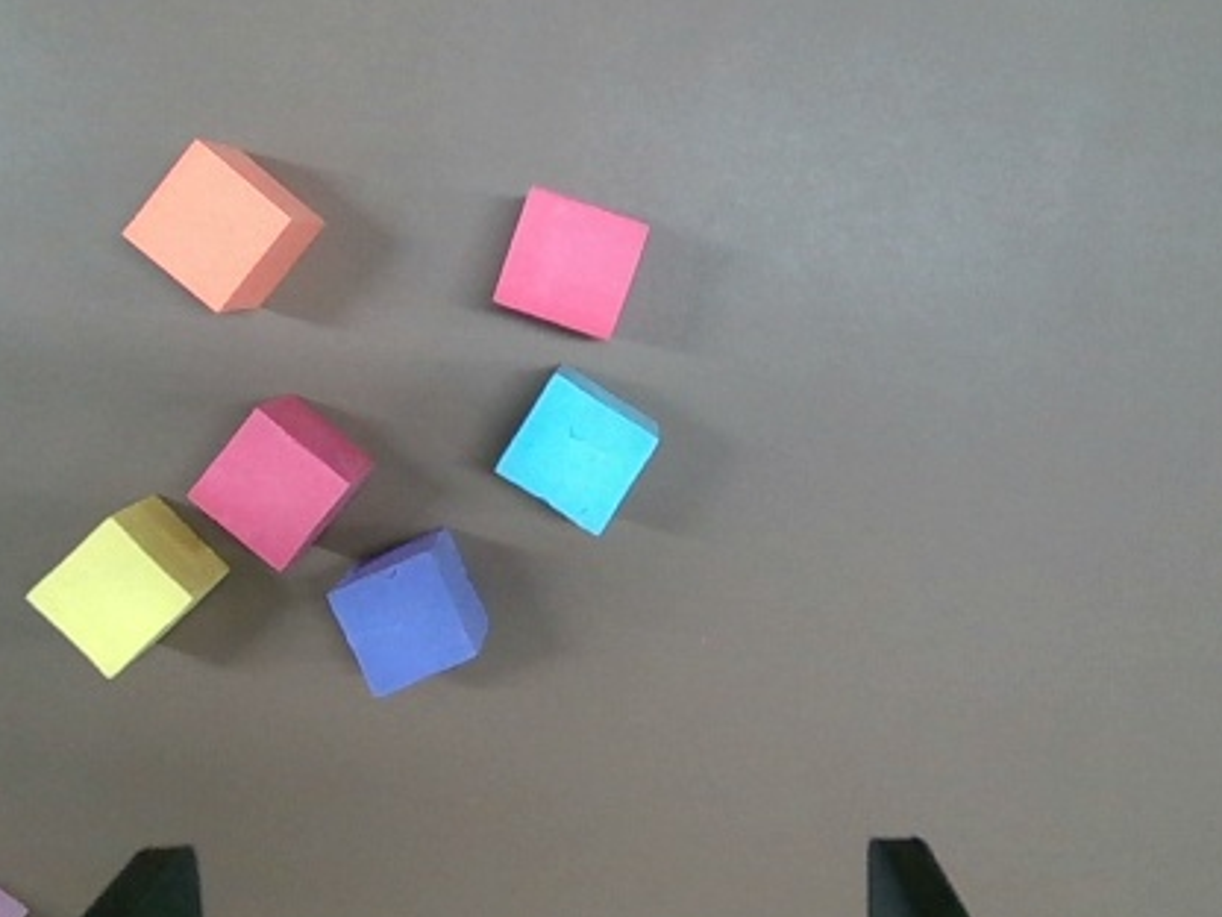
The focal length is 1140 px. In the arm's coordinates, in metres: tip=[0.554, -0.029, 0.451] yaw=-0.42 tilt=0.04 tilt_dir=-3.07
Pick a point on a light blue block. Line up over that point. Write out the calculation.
Light blue block: pixel (583, 445)
Spot straight below the gripper: (614, 453)
Gap right in the image ≈ -0.015 m
Gap up in the image ≈ 0.004 m
Image right, in the arm's axes = (cos(yaw), sin(yaw)) = (cos(-0.42), sin(-0.42)) = (0.913, -0.408)
Image up, in the arm's axes = (-sin(yaw), cos(yaw)) = (0.408, 0.913)
Move = gap right * image right + gap up * image up = -0.015 * (0.913, -0.408) + 0.004 * (0.408, 0.913) = (-0.012, 0.010) m
Goal = tip + move = (0.554, -0.029) + (-0.012, 0.010) = (0.542, -0.019) m
Length of the move = sqrt((-0.012)^2 + 0.010^2) = 0.016 m
Lined up before the move (within 0.02 m)? 0.016 < 0.02, so yes
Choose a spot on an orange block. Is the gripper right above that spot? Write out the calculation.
Orange block: pixel (224, 224)
Spot straight below the gripper: (614, 453)
Gap right in the image ≈ -0.183 m
Gap up in the image ≈ 0.113 m
Image right, in the arm's axes = (cos(yaw), sin(yaw)) = (cos(-0.42), sin(-0.42)) = (0.913, -0.408)
Image up, in the arm's axes = (-sin(yaw), cos(yaw)) = (0.408, 0.913)
Move = gap right * image right + gap up * image up = -0.183 * (0.913, -0.408) + 0.113 * (0.408, 0.913) = (-0.121, 0.178) m
Goal = tip + move = (0.554, -0.029) + (-0.121, 0.178) = (0.433, 0.149) m
Length of the move = sqrt((-0.121)^2 + 0.178^2) = 0.215 m
Lined up (within 0.02 m)? 0.215 >= 0.02, so no
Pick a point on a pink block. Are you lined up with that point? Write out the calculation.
Pink block: pixel (289, 468)
Spot straight below the gripper: (614, 453)
Gap right in the image ≈ -0.161 m
Gap up in the image ≈ -0.006 m
Image right, in the arm's axes = (cos(yaw), sin(yaw)) = (cos(-0.42), sin(-0.42)) = (0.913, -0.408)
Image up, in the arm's axes = (-sin(yaw), cos(yaw)) = (0.408, 0.913)
Move = gap right * image right + gap up * image up = -0.161 * (0.913, -0.408) + (-0.006) * (0.408, 0.913) = (-0.149, 0.060) m
Goal = tip + move = (0.554, -0.029) + (-0.149, 0.060) = (0.405, 0.031) m
Length of the move = sqrt((-0.149)^2 + 0.060^2) = 0.161 m
Lined up (within 0.02 m)? 0.161 >= 0.02, so no
